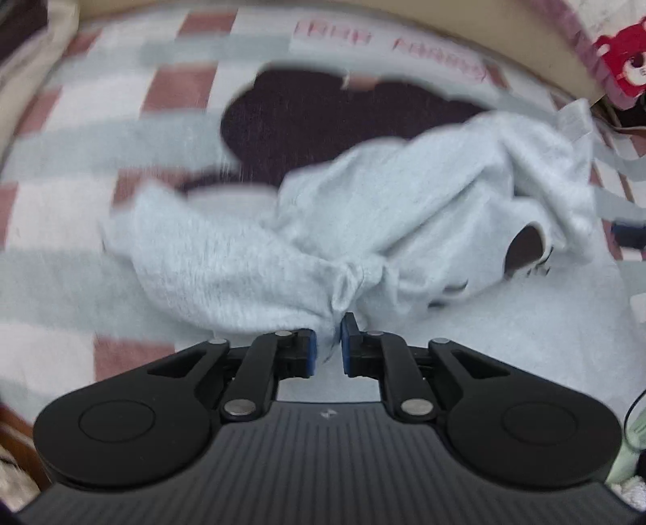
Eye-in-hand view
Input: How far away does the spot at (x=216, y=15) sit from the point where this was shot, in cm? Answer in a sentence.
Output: The camera is separated from the spot at (x=216, y=15) by 28.8 cm.
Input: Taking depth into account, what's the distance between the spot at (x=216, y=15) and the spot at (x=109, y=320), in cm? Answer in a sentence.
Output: The real-world distance between the spot at (x=216, y=15) and the spot at (x=109, y=320) is approximately 39.6 cm.
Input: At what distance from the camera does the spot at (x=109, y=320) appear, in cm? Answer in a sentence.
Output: Relative to the camera, the spot at (x=109, y=320) sits at a depth of 17.1 cm.
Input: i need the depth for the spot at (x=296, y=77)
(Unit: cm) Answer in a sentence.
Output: Looking through the camera, the spot at (x=296, y=77) is about 26.0 cm away.
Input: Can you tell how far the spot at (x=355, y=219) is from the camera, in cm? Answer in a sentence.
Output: The camera sees the spot at (x=355, y=219) at a depth of 18.2 cm.
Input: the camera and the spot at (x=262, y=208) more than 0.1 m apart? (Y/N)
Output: Y
